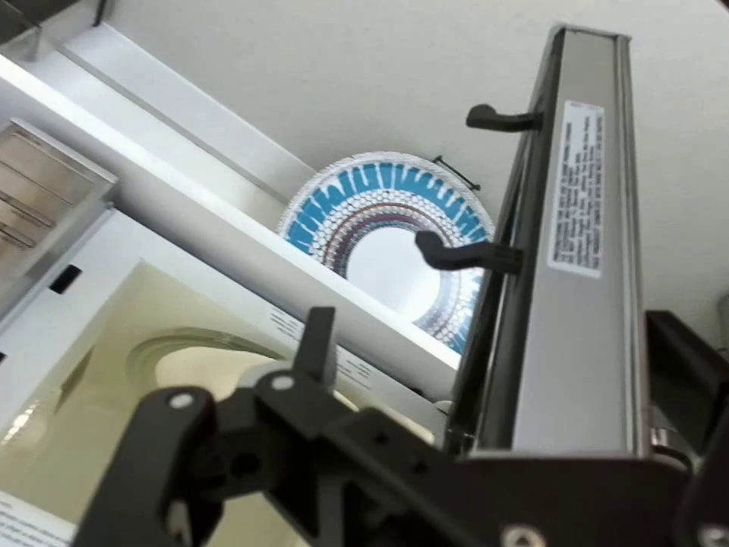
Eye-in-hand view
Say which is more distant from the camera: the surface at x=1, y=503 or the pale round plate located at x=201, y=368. the pale round plate located at x=201, y=368
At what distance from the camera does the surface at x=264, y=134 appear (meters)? 1.068 meters
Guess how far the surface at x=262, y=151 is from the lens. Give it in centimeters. 105.9 centimeters
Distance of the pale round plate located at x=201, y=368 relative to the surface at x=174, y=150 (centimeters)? 55.2 centimeters
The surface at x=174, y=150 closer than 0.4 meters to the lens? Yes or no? no
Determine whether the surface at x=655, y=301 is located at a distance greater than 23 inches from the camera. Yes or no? yes
